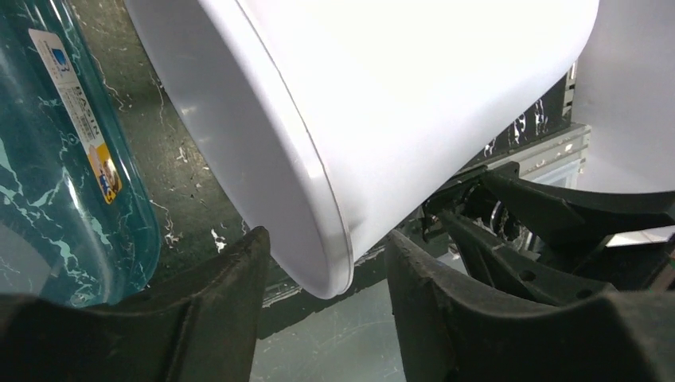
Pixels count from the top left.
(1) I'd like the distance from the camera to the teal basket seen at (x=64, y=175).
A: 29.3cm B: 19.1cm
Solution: A
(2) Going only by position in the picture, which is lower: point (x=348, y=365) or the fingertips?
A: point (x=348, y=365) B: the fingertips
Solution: A
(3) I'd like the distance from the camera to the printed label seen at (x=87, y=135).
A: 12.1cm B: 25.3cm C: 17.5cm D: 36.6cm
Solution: B
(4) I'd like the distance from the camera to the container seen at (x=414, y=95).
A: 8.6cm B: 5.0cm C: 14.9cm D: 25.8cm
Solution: C
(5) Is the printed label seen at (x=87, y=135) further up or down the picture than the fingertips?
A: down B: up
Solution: B
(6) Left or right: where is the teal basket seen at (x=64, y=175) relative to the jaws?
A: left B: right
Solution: A
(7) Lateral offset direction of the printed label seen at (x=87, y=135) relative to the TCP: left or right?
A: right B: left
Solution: B
